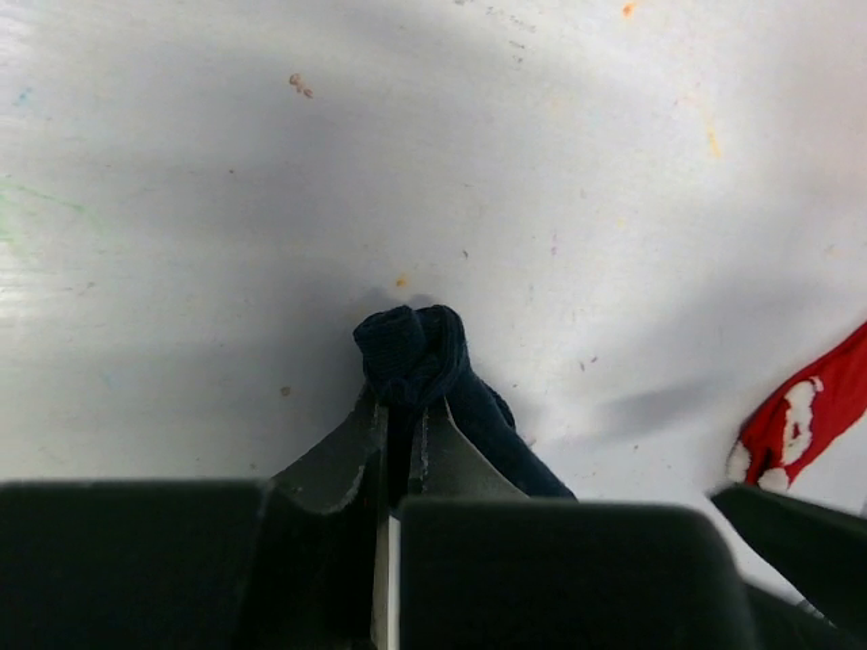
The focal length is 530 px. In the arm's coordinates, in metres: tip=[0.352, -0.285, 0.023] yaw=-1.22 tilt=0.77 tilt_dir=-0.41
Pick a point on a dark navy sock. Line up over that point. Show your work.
Dark navy sock: pixel (413, 351)
Spot straight below the gripper: (388, 375)
Offset right in the image ≈ -0.002 m
Offset up in the image ≈ 0.015 m
Image right, in the arm's axes = (cos(yaw), sin(yaw)) = (cos(-1.22), sin(-1.22)) = (0.344, -0.939)
Image up, in the arm's axes = (-sin(yaw), cos(yaw)) = (0.939, 0.344)
Move = offset right × image right + offset up × image up = -0.002 × (0.344, -0.939) + 0.015 × (0.939, 0.344) = (0.013, 0.007) m
New position = tip + move = (0.352, -0.285) + (0.013, 0.007) = (0.365, -0.278) m
Length of the move = √(0.013² + 0.007²) = 0.015 m
Lined up before moving (within 0.02 m)? 0.015 < 0.02, so yes
